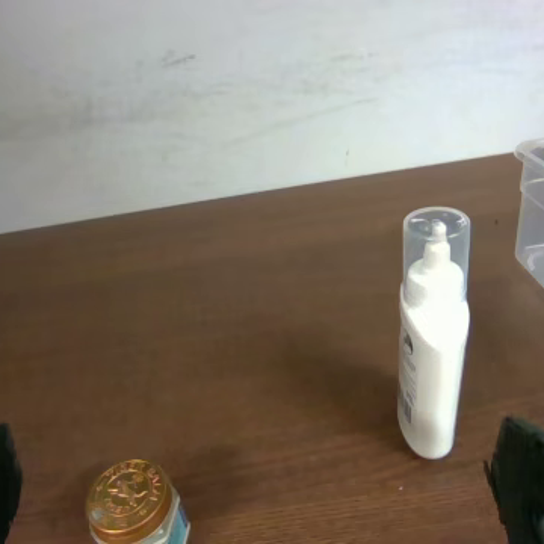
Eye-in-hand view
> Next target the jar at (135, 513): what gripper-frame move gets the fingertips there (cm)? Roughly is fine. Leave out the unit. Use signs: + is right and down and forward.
(-5, 12, 8)
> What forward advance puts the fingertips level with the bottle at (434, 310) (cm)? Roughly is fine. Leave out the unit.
12
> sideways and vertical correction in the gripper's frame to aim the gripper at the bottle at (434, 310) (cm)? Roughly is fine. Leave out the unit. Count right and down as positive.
(8, 4)
